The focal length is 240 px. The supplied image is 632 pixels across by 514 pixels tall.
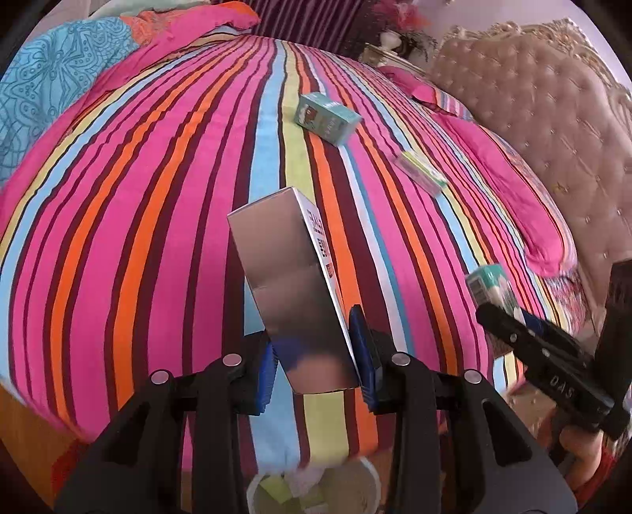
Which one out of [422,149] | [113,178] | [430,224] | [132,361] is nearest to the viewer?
[132,361]

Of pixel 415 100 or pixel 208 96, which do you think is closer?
pixel 208 96

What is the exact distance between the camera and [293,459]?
0.402 feet

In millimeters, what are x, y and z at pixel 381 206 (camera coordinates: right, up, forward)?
(78, 59, 273)

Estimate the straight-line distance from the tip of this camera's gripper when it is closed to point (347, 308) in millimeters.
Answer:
60

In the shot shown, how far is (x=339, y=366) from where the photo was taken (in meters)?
0.08

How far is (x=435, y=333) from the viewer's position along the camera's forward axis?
0.20 metres

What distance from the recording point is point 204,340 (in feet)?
0.46

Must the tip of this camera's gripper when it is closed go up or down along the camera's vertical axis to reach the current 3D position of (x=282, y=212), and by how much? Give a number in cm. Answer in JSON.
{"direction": "up", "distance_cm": 5.0}

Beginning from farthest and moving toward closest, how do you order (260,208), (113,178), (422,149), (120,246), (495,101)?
(495,101) → (422,149) → (113,178) → (120,246) → (260,208)

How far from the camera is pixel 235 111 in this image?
11.62 inches

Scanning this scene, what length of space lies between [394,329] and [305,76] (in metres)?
0.61

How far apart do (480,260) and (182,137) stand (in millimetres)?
434

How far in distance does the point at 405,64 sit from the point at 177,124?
68.32 inches

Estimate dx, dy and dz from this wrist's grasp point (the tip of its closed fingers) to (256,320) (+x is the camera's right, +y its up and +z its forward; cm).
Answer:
(-3.9, -0.8, 2.7)

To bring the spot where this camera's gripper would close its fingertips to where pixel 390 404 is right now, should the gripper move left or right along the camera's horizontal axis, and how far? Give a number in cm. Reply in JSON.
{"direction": "right", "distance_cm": 2.3}

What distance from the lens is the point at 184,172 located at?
0.20 m

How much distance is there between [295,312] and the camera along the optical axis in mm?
82

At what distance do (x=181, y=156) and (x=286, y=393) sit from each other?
9.61 inches

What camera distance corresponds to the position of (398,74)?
94.5 centimetres

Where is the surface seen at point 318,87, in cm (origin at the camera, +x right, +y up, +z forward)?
(0.9, 38.4, 45.8)

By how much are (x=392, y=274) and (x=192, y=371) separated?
0.606 ft

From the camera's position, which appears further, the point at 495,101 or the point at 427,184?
the point at 495,101

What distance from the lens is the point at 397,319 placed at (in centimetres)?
19.5

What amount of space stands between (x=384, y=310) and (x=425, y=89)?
1076mm

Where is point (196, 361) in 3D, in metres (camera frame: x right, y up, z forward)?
(-0.075, -0.066, 0.130)

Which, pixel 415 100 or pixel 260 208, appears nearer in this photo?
pixel 260 208
